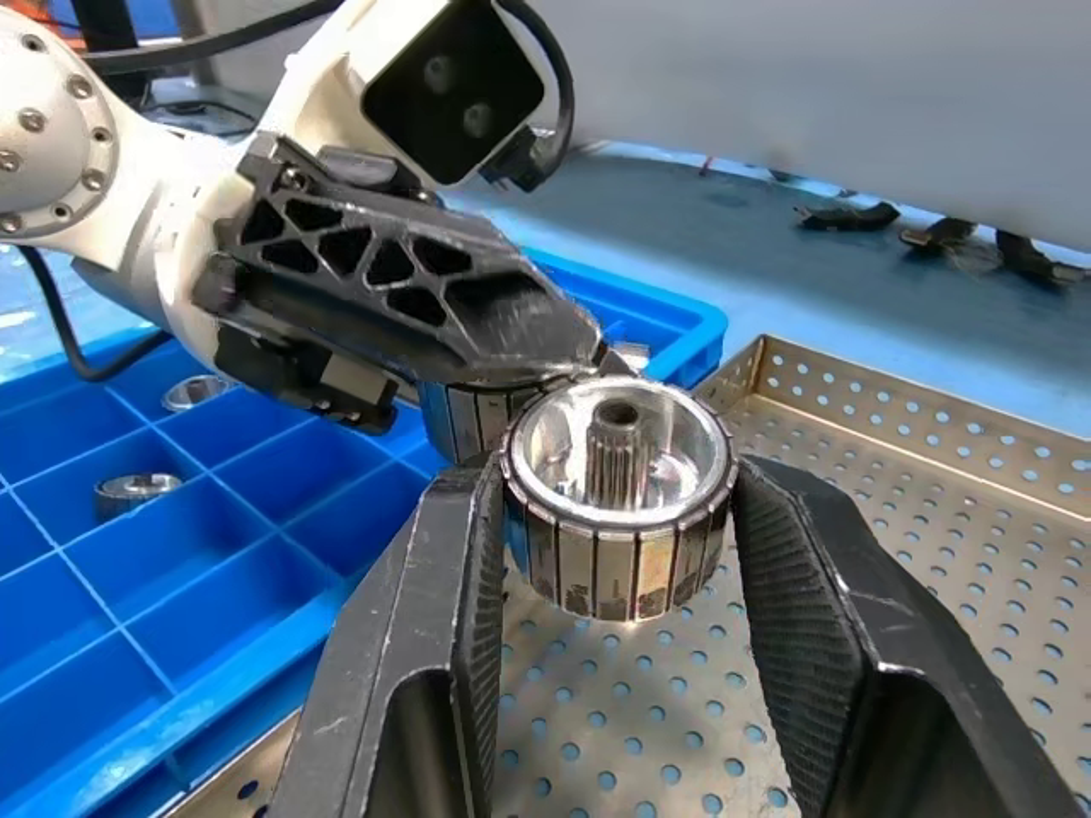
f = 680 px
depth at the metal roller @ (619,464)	9 cm
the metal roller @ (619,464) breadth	3 cm
